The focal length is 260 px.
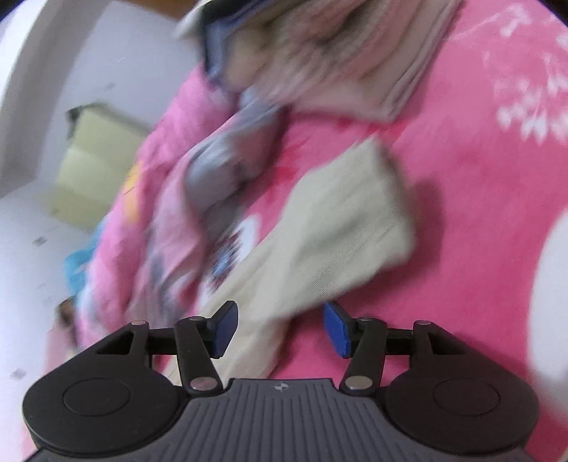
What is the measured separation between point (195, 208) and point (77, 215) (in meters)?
2.250

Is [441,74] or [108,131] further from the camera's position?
[108,131]

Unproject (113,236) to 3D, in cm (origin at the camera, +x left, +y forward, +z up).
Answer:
(40.6, 55.0, 1.6)

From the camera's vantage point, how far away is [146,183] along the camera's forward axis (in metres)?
0.538

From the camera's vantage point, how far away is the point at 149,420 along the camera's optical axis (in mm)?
41

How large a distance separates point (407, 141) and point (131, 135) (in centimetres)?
221.5

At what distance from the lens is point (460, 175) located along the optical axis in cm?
14.8

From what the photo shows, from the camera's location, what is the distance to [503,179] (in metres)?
0.117

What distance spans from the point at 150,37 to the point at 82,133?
102.3 centimetres

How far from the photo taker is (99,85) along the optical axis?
170.4 cm

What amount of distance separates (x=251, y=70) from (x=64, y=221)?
8.599ft

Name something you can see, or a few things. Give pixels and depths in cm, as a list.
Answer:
- blanket (479, 213): 12.7 cm

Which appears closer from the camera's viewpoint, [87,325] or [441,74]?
[441,74]

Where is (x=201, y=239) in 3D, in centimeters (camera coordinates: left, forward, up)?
(16.6, 53.6, 0.9)

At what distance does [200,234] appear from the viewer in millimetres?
528

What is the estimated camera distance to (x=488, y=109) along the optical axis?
13.3 cm

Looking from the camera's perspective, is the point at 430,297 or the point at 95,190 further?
the point at 95,190

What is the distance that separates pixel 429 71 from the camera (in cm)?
20.2
